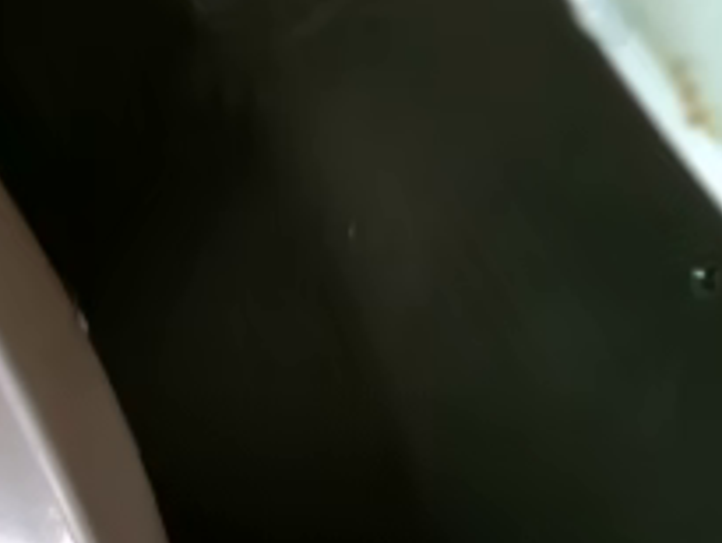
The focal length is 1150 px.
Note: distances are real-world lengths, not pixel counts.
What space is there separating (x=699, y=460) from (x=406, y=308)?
23mm

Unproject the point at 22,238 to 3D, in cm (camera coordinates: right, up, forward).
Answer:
(-2.8, 0.3, 9.2)

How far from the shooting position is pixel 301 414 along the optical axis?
0.298 ft

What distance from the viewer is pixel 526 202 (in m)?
0.081

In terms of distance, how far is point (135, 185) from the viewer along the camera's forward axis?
0.295ft

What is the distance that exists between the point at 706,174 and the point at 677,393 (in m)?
0.015

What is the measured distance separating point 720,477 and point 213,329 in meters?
0.039

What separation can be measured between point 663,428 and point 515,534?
0.046 feet

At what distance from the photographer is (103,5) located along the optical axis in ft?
0.284

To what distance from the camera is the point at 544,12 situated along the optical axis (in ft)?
0.254

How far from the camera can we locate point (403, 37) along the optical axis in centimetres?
8.1

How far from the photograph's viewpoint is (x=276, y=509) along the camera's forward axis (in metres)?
0.094

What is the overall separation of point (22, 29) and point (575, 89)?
43 millimetres

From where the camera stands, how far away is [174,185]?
0.292ft

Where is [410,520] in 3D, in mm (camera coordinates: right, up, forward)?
(4, -19, 90)

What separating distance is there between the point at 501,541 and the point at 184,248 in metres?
0.033

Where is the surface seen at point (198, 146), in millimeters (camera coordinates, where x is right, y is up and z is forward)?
(-13, 10, 88)

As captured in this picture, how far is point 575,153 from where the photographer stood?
0.259 ft
